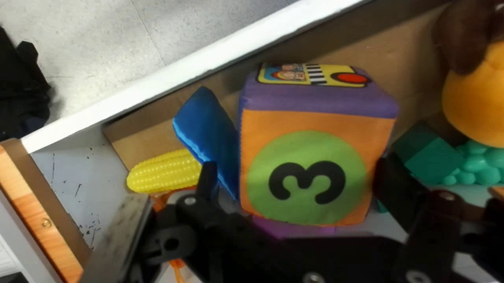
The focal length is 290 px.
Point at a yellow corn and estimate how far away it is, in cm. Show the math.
Position in the image: (165, 172)
Edge pixels: (159, 155), (168, 191)
Size in pixels = sqrt((168 - 159)**2 + (191 - 155)**2) = 37 px
Physical size ~ 3.2 cm
Distance from the camera = focal length * physical size / size in pixels = 290 * 3.2 / 37 = 25.1 cm
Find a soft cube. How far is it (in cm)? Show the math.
Position in the image: (306, 122)
Edge pixels: (240, 141), (384, 147)
Size in pixels = sqrt((384 - 240)**2 + (147 - 141)**2) = 144 px
Physical size ~ 7.4 cm
Distance from the camera = focal length * physical size / size in pixels = 290 * 7.4 / 144 = 14.9 cm
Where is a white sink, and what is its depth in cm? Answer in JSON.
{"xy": [173, 72], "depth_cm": 16.1}
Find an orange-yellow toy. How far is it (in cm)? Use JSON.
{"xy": [478, 98], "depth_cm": 16.2}
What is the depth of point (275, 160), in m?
0.157
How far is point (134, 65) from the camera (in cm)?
76.9
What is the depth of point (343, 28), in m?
0.202
